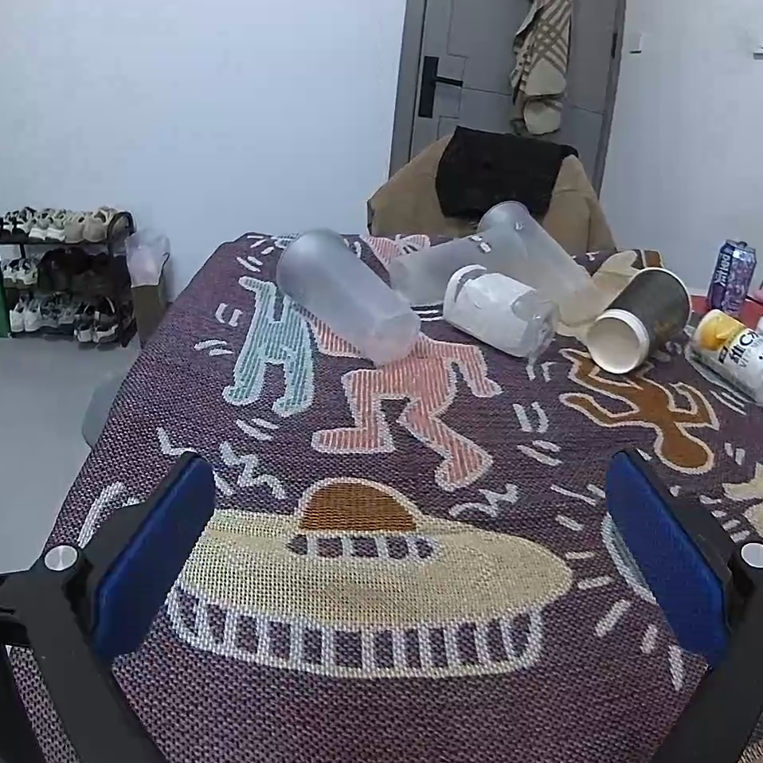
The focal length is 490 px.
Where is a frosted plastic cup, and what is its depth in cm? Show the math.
Position in the image: (317, 269)
Edges: (327, 324), (371, 270)
Size in the image = sqrt((371 - 327)^2 + (324 - 270)^2) = 70 px
True size ≈ 6.7 cm
Distance from the camera = focal length * true size / size in the image = 490 * 6.7 / 70 = 46.9 cm
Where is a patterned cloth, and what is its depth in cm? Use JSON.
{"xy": [409, 614], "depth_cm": 21.6}
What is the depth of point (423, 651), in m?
0.198
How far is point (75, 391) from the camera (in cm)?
146.5
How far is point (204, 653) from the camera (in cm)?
17.6
